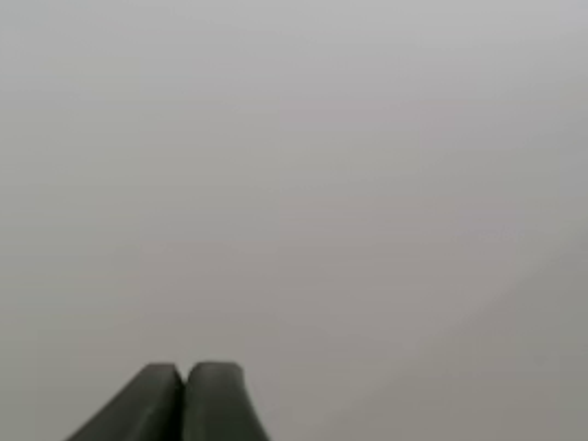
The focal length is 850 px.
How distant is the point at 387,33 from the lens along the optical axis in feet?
1.957

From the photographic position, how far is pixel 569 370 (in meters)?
0.611

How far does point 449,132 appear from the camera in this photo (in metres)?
0.601

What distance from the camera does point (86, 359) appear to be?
0.631 meters

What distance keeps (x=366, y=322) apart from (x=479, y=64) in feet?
0.659

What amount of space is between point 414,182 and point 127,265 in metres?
0.216

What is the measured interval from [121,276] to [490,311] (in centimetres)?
26.8

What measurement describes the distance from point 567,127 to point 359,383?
23.5 centimetres

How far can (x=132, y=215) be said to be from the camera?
24.36 inches

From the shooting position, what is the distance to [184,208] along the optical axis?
616 mm

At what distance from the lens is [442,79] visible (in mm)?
598

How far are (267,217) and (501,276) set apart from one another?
0.172 metres

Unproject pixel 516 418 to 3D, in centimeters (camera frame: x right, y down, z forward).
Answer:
(15.9, 14.1, 61.6)

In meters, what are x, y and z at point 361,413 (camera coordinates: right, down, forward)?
(0.049, 0.139, 0.622)

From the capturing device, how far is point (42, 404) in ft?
2.086

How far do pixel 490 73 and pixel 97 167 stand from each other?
0.291m

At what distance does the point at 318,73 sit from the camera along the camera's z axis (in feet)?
1.974

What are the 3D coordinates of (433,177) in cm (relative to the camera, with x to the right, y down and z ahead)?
(9.9, -3.1, 60.4)
